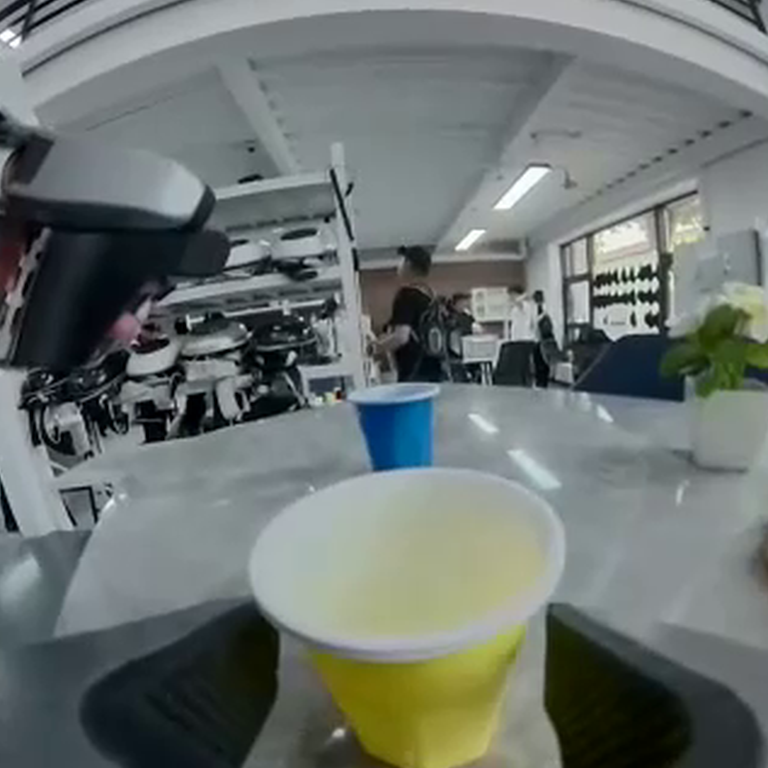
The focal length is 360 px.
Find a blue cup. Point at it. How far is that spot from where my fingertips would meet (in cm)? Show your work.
Where the fingertips would meet: at (394, 595), depth ≈ 10.7 cm
Blue cup: at (396, 410), depth ≈ 26.5 cm
Forward = object depth - fingertip depth = 26.5 - 10.7 = 15.8 cm
Right of the fingertips ≈ -0.8 cm
Down from the fingertips ≈ -6.3 cm
Distance = sqrt(forward^2 + right^2 + down^2) = sqrt(15.8^2 + (-0.8)^2 + (-6.3)^2) = 17.0 cm
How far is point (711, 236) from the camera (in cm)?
234.7
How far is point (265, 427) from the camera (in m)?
0.597
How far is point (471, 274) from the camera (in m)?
5.265
